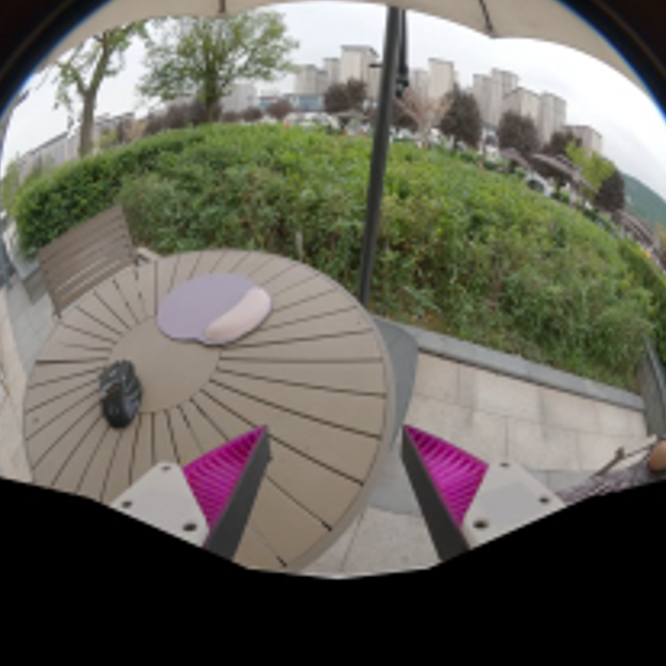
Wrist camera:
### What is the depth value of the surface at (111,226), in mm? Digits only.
845

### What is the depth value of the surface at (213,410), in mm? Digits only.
373

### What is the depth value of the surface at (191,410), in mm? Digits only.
368

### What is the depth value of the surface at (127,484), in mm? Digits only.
255

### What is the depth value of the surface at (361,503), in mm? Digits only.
290

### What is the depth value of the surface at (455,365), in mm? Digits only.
1605

